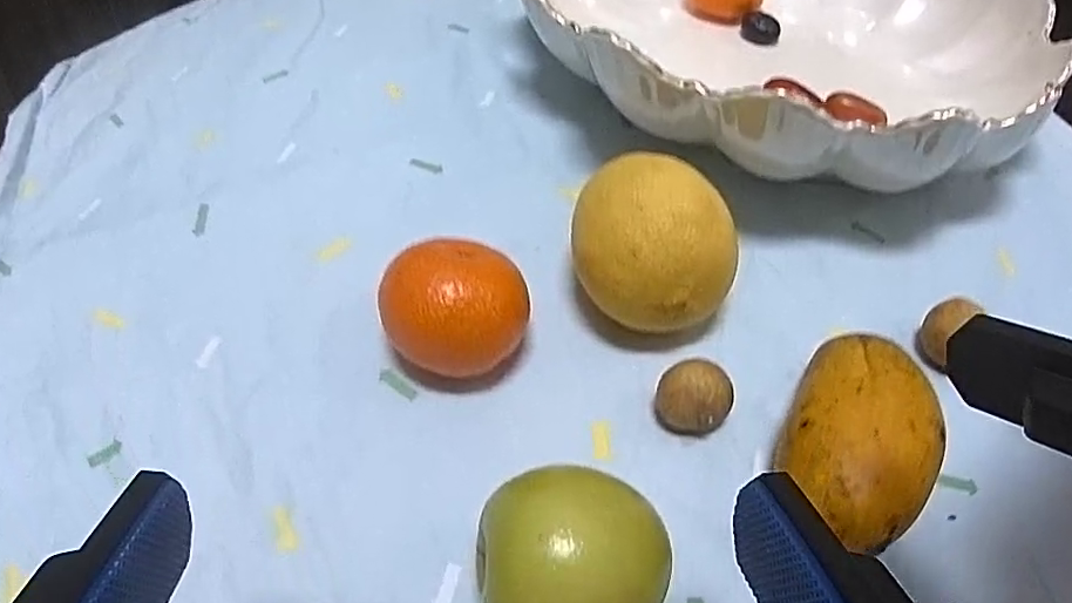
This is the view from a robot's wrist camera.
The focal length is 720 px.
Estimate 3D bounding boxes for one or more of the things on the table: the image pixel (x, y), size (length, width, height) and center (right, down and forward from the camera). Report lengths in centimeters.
- yellow lemon: [655, 246], [4.9, 4.2, 4.9], [3.7, -1.2, 22.8] cm

